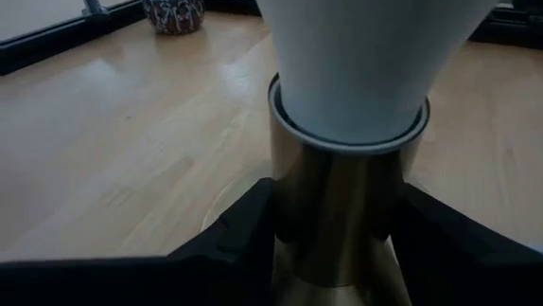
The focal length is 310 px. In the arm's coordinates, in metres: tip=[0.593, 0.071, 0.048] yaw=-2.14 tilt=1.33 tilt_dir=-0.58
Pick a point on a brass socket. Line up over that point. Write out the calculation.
Brass socket: pixel (337, 212)
Where the gripper would land: (329, 230)
Error right in the picture ≈ -0.003 m
Error up in the picture ≈ -0.029 m (measured in the arm's xy plane; from this camera angle, the point appears above the landing spot)
Picture right, in the arm's axes = (cos(yaw), sin(yaw)) = (cos(-2.14), sin(-2.14)) = (-0.539, -0.842)
Picture up, in the arm's axes = (-sin(yaw), cos(yaw)) = (0.842, -0.539)
Move = error right · picture right + error up · picture up = -0.003 · (-0.539, -0.842) + (-0.029) · (0.842, -0.539) = (-0.023, 0.018) m
Target = tip + move = (0.593, 0.071) + (-0.023, 0.018) = (0.570, 0.089) m
Distance to move = √((-0.023)² + 0.018²) = 0.029 m
Already lined up (within 0.02 m)? 0.029 ≥ 0.02, so no
